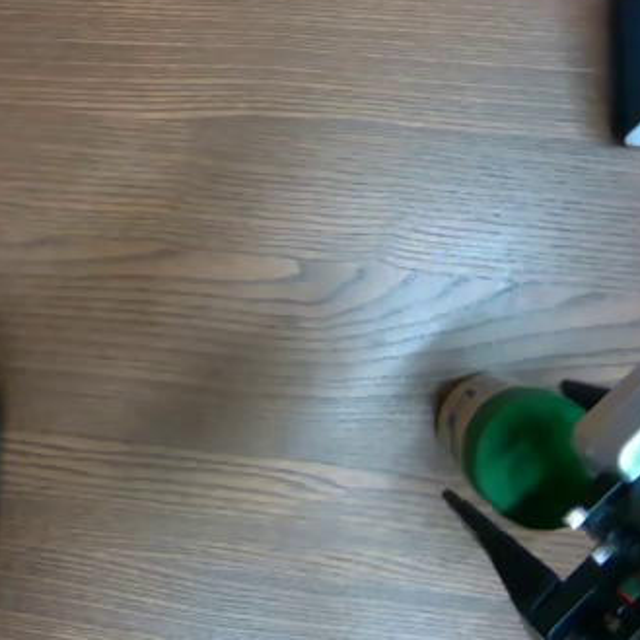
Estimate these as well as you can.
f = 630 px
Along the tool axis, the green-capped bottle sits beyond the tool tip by 16.8 centimeters.
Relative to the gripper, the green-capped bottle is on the right.
